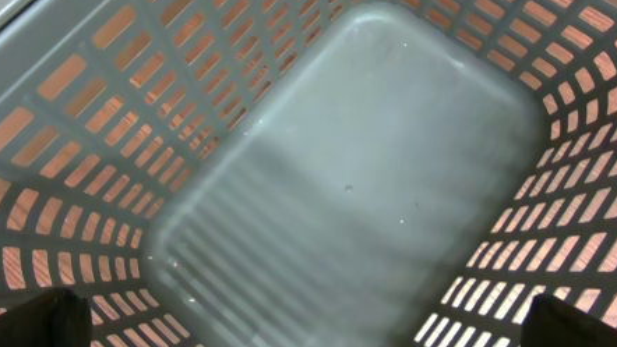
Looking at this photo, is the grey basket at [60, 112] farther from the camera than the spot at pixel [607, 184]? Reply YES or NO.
NO
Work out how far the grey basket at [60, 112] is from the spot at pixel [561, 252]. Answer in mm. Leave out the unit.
267
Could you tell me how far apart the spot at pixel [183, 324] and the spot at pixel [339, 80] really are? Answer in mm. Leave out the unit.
239
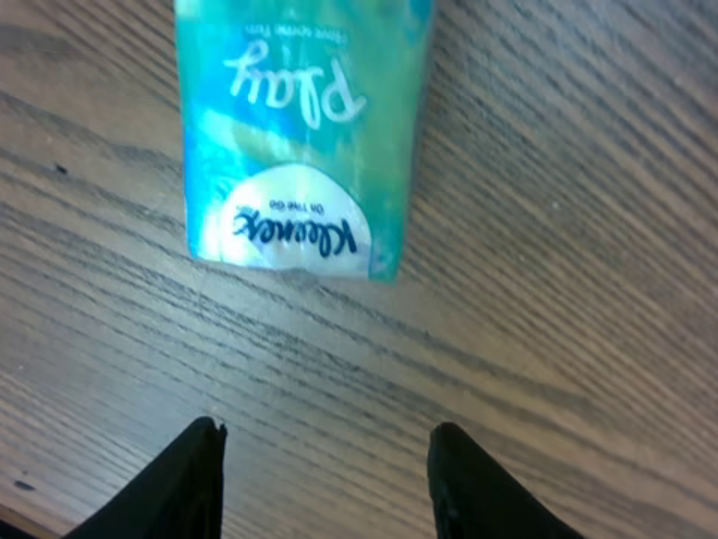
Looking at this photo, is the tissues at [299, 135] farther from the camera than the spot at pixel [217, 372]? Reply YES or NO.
NO
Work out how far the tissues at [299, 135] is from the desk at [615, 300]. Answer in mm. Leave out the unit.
99
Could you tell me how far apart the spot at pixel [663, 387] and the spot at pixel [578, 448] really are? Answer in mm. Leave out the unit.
33
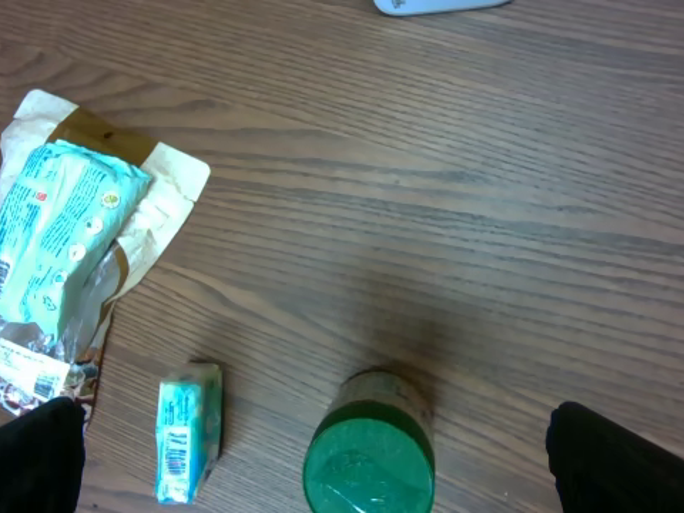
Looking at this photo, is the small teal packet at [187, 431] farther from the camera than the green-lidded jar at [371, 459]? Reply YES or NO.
YES
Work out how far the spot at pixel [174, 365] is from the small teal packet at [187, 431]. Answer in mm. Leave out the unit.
67
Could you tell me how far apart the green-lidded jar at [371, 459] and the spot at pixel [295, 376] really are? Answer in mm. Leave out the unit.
106
